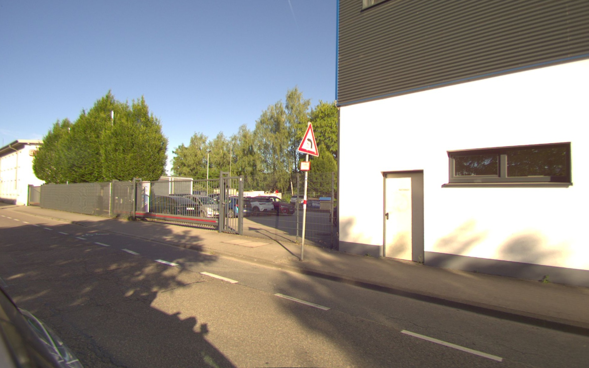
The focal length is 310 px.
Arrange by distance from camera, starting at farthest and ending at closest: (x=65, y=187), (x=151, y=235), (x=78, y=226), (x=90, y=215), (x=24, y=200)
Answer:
1. (x=24, y=200)
2. (x=65, y=187)
3. (x=90, y=215)
4. (x=78, y=226)
5. (x=151, y=235)

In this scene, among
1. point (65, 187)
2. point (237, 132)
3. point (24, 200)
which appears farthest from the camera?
point (237, 132)

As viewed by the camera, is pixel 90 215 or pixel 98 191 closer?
pixel 98 191

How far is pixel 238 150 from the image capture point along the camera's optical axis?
60.3 meters

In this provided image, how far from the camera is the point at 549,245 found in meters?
5.45

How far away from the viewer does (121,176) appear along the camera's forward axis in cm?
1797

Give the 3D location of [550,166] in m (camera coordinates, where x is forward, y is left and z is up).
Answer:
(8.11, -6.91, 0.43)

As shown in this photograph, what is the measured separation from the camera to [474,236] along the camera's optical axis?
242 inches

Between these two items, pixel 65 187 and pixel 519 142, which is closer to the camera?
pixel 519 142

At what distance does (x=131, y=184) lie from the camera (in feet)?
55.3

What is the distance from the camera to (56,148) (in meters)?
24.4

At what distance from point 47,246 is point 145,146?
10.1 metres

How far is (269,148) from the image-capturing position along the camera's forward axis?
56.2 m

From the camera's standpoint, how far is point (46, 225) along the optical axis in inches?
579

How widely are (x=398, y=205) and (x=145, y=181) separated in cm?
1585

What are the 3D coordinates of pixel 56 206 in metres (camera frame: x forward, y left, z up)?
(24.71, 18.81, -1.85)

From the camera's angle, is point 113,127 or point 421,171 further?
point 113,127

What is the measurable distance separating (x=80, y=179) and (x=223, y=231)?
15997mm

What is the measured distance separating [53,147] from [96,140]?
35.3ft

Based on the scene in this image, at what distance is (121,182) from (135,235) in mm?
8025

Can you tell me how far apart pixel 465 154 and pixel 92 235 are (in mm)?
12567

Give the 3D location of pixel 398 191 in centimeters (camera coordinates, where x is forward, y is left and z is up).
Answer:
(743, -264, -21)

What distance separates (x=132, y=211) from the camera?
16.4 metres
